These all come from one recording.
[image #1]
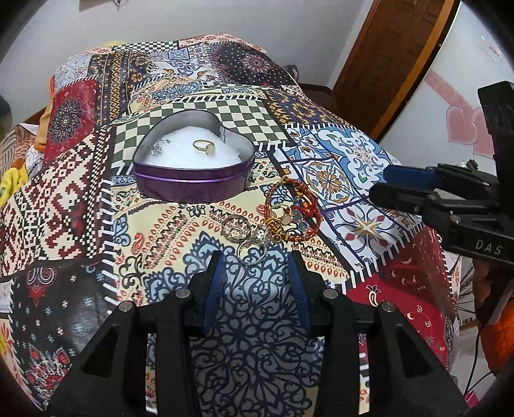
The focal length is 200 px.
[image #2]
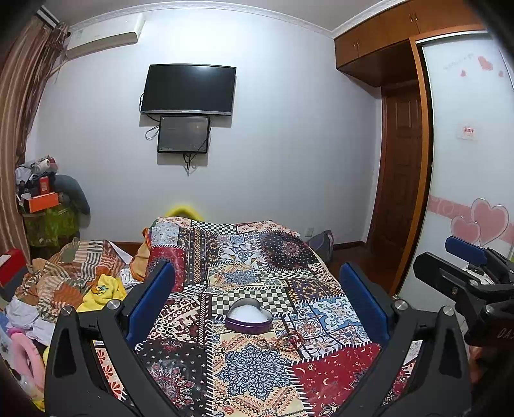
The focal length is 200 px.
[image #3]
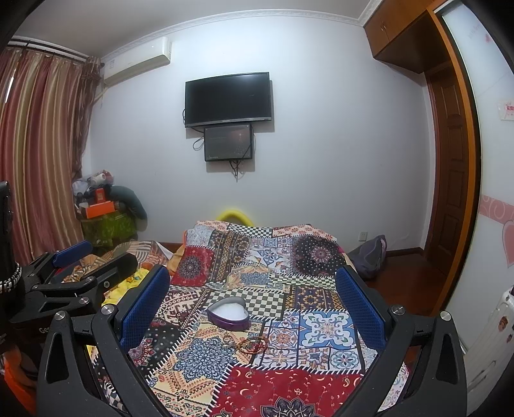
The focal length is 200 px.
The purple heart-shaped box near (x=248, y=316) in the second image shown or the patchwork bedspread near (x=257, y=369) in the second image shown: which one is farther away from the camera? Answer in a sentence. The purple heart-shaped box is the farther one.
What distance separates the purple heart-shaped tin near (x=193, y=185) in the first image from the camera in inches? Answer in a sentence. The camera is 5.4 in from the purple heart-shaped tin near (x=193, y=185) in the first image.
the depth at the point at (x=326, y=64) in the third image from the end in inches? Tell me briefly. 61.1 in, roughly.
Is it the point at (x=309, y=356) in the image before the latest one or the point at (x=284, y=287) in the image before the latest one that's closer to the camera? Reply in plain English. the point at (x=309, y=356) in the image before the latest one
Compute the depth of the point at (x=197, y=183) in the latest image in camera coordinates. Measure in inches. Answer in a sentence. It's about 67.0 in away.
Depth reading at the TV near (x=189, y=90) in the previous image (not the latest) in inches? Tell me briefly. Estimated at 49.9 in.
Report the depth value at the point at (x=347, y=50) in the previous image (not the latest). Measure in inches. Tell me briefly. Maybe 53.9 in.
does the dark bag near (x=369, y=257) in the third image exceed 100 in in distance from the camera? no
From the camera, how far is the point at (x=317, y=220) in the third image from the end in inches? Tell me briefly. About 6.6 in from the camera.
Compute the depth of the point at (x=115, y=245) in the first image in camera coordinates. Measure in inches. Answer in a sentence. Its depth is about 4.9 in.
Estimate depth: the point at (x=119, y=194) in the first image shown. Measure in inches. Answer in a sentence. I'd estimate 5.9 in.
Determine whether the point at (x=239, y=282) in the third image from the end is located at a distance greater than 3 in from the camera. yes
